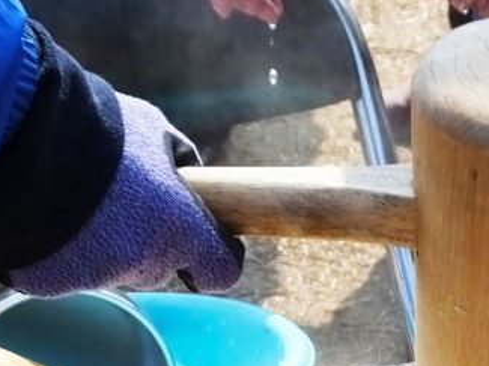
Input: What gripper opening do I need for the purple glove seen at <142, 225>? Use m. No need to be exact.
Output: 0.1 meters, roughly.
